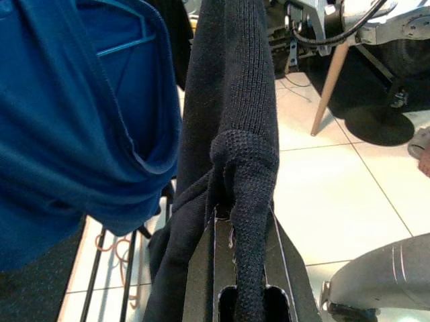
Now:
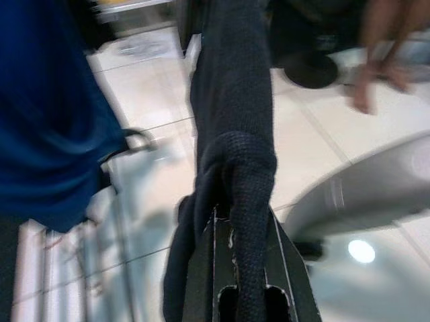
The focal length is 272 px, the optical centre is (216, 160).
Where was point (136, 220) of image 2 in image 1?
hidden
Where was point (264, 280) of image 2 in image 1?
on the gripper
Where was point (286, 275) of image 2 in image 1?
on the gripper
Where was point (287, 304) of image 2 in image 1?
on the gripper
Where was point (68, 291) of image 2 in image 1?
[111, 295]
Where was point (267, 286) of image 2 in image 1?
on the gripper
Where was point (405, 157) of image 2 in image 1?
out of view
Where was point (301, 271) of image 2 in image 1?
on the gripper
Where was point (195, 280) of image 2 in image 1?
on the gripper
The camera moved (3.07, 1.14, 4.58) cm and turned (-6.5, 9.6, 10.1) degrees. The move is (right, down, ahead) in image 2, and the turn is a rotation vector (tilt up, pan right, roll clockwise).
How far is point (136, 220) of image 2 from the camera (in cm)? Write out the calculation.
Match in image 1: hidden, so can't triangulate
Depth ≈ 92.3 cm
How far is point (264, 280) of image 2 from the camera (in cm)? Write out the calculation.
Match in image 1: it moves with the camera, so can't triangulate
Depth ≈ 6.6 cm
